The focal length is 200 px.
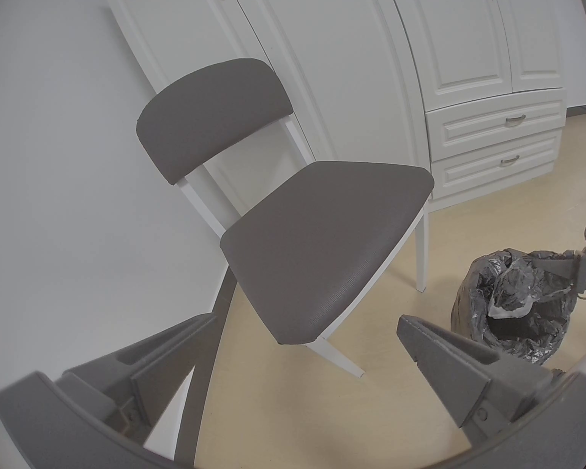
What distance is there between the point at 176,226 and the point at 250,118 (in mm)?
568

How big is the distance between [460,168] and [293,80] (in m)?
0.693

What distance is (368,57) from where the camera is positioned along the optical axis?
402 millimetres

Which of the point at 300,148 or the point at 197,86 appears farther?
the point at 300,148

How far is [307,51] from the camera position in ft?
1.360

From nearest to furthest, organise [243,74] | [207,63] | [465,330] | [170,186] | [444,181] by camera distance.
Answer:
[465,330] < [243,74] < [207,63] < [444,181] < [170,186]

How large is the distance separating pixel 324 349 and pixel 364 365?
32.3 cm

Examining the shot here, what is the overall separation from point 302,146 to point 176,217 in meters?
0.605

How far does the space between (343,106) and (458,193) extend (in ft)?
2.033

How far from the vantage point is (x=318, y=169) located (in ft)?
1.667

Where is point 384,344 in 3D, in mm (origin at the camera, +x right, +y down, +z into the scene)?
(270, 334, 513)

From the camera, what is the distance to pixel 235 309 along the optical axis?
89.1 centimetres

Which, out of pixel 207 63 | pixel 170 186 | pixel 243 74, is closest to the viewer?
pixel 243 74

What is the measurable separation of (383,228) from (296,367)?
56.5cm

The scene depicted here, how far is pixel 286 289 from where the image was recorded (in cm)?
27.1

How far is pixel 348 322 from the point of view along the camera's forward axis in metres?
0.626

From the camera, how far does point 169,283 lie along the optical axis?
2.193 ft

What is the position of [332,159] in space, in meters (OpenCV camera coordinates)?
(0.136, -0.259, 0.641)

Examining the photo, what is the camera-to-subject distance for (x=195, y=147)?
398 mm

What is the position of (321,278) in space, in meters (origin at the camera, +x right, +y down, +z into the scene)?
(0.038, 0.058, 0.258)

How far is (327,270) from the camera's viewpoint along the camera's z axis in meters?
0.263

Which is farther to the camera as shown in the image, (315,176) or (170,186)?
(170,186)

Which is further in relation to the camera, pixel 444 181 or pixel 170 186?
pixel 170 186
